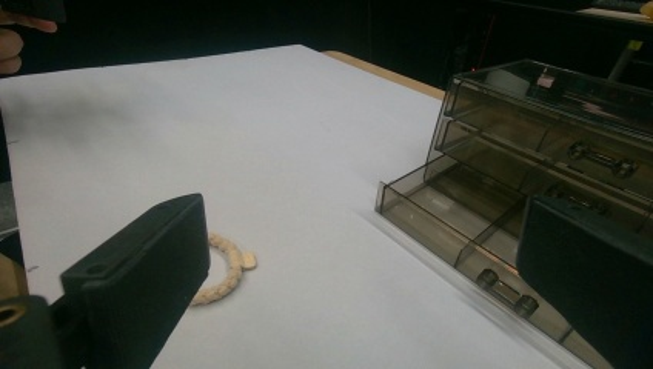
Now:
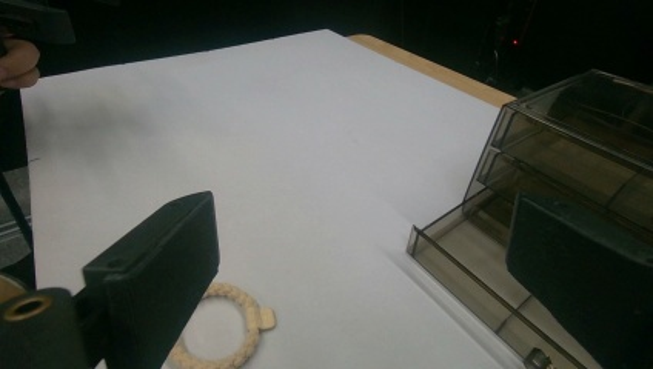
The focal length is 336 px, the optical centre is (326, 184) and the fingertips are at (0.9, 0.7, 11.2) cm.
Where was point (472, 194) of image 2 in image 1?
[431, 159]
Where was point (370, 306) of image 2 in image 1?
[342, 250]
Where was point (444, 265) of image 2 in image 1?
[408, 218]
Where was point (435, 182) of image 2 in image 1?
[399, 158]
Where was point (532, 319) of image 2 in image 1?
[486, 246]
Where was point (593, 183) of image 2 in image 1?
[533, 141]
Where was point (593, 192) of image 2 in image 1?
[532, 149]
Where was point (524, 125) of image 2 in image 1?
[471, 99]
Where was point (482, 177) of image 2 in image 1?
[439, 144]
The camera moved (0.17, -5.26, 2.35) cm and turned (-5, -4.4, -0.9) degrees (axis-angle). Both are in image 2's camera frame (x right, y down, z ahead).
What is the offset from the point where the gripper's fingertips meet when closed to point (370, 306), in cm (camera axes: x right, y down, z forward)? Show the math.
In image 1: (342, 250)
Lens distortion: small
Without the rotation = (342, 250) rotated by (5, 4.4, 0.9) degrees = (367, 221)
Parallax in y = 221 - 306 = -85 px
Pixels from centre = 221 - 184 = 37 px
Depth = (focal length · move down - pixels from centre · move ahead) / parallax = (336 · (-5.26) - 37 · 2.35) / (-85) = (-1767.36 - 86.95) / (-85) = -1854.31 / (-85) = 21.8 cm
Right of the camera = (x - centre x) · depth / focal length = (370 - 326) · 21.8 / 336 = 2.9 cm
Down from the camera = (y - centre y) · depth / focal length = (306 - 184) · 21.8 / 336 = 7.9 cm
Offset = (right, down, depth) - fingertips = (2.9, 7.9, 21.8) - (0.9, 0.7, 11.2) = (2.0, 7.2, 10.6) cm
If I closed now, would that point be between the fingertips? no
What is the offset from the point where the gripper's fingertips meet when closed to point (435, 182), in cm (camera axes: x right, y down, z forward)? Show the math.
In image 1: (399, 158)
Lens distortion: small
Without the rotation = (399, 158) rotated by (5, 4.4, 0.9) degrees = (428, 129)
Parallax in y = 129 - 182 = -53 px
Pixels from centre = 129 - 184 = -55 px
Depth = (focal length · move down - pixels from centre · move ahead) / parallax = (336 · (-5.26) - (-55) · 2.35) / (-53) = (-1767.36 - (-129.25)) / (-53) = -1638.11 / (-53) = 30.9 cm
Right of the camera = (x - centre x) · depth / focal length = (435 - 326) · 30.9 / 336 = 10.0 cm
Down from the camera = (y - centre y) · depth / focal length = (182 - 184) · 30.9 / 336 = -0.2 cm
Offset = (right, down, depth) - fingertips = (10.0, -0.2, 30.9) - (0.9, 0.7, 11.2) = (9.1, -0.9, 19.7) cm
If I closed now, would that point be between the fingertips? no
